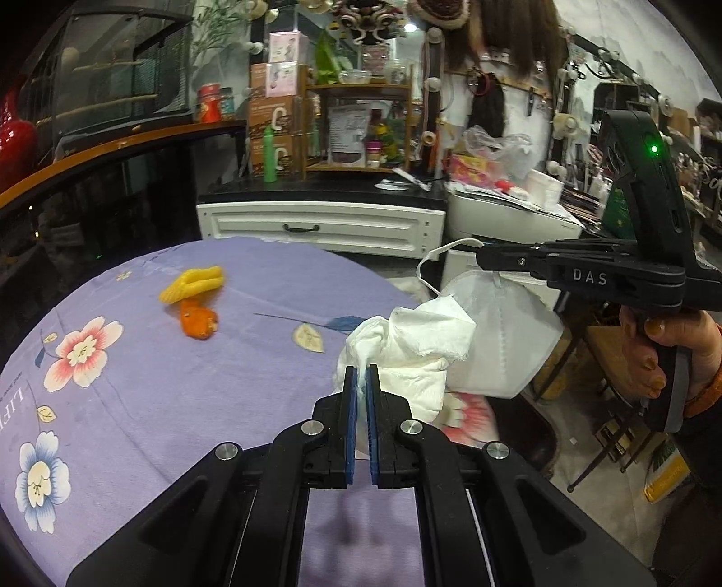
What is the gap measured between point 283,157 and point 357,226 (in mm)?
453

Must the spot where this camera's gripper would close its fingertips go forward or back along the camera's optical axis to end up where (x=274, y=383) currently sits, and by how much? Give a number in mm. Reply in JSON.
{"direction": "forward", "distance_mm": 108}

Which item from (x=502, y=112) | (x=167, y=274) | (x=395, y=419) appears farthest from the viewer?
(x=502, y=112)

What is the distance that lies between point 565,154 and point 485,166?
0.540 metres

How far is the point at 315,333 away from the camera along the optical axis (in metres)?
0.297

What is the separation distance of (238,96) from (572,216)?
1.309 metres

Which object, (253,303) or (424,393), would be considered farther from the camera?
(253,303)

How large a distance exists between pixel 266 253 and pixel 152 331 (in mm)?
234

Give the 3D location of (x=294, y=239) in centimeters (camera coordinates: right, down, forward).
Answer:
(-19.9, -18.6, 78.7)

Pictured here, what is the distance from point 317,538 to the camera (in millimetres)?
129

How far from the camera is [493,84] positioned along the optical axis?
26.84 inches

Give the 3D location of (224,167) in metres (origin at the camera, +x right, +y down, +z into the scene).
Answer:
(-0.663, -0.649, 1.095)

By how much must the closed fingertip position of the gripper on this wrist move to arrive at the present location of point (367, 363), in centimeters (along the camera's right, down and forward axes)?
(0.2, -0.8, -0.8)

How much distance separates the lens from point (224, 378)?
0.778 feet

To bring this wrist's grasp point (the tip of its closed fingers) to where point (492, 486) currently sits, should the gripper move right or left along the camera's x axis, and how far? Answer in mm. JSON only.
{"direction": "right", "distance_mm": 33}

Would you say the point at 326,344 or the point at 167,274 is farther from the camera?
the point at 167,274

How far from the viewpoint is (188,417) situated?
19.5 centimetres

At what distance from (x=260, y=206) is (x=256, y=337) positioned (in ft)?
1.929

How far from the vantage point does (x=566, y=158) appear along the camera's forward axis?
779mm

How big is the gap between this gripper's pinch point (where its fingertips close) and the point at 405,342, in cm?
2.8

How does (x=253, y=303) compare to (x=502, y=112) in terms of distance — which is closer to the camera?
(x=253, y=303)

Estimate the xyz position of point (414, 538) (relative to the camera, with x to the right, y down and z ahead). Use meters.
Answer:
(0.034, 0.155, 0.131)

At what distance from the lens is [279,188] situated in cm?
74.5

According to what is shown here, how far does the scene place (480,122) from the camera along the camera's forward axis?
0.795 m

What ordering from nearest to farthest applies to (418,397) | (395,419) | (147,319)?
(395,419), (418,397), (147,319)

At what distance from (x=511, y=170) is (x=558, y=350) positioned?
0.728 meters

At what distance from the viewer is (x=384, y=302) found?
0.348 metres
